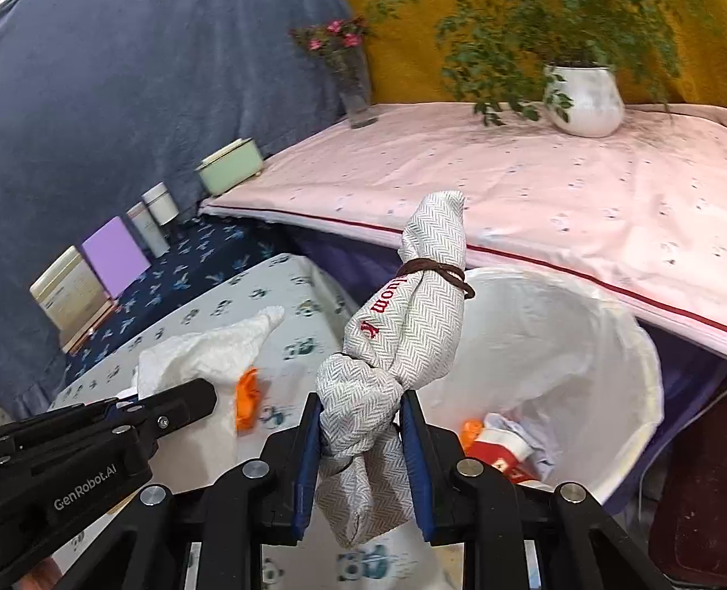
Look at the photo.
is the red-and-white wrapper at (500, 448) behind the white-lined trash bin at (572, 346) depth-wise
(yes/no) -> yes
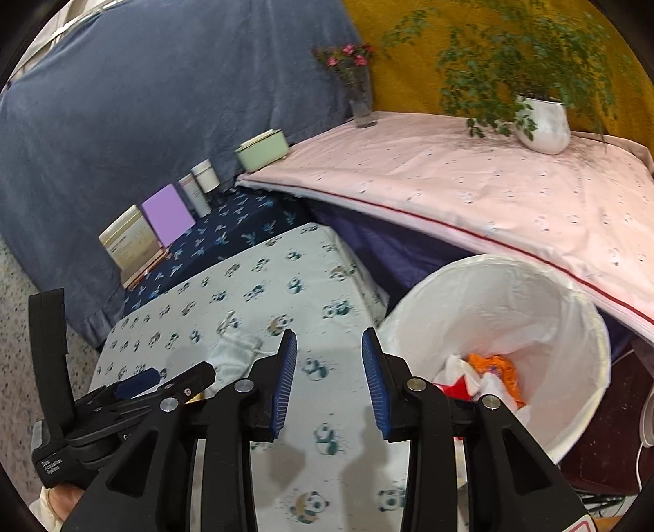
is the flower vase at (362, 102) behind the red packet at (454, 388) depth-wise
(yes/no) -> yes
